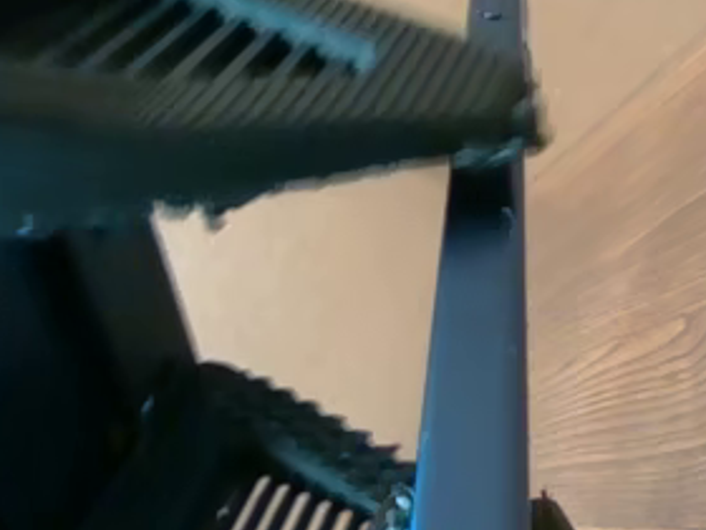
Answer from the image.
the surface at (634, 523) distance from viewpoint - 43.2 cm
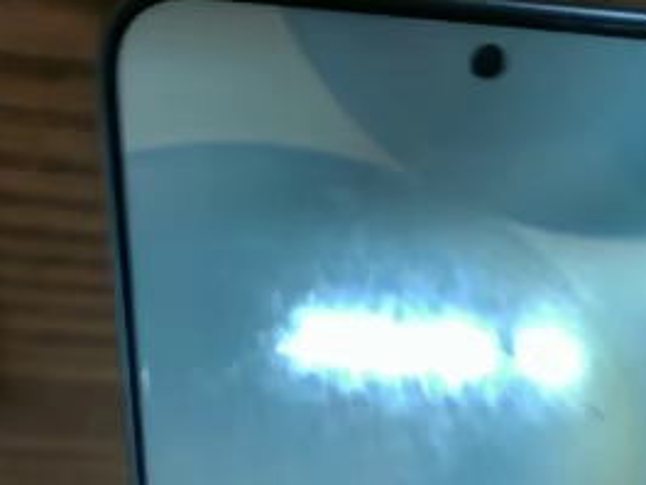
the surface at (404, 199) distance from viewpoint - 9.7 cm
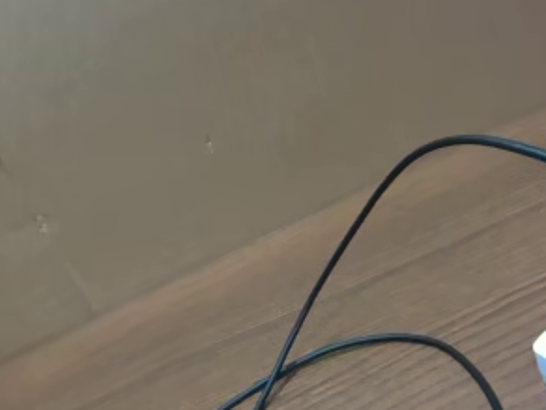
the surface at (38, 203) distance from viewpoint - 60.2 cm
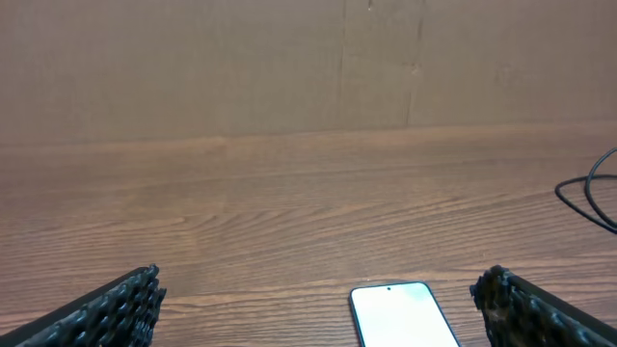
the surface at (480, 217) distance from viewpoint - 39.2 cm
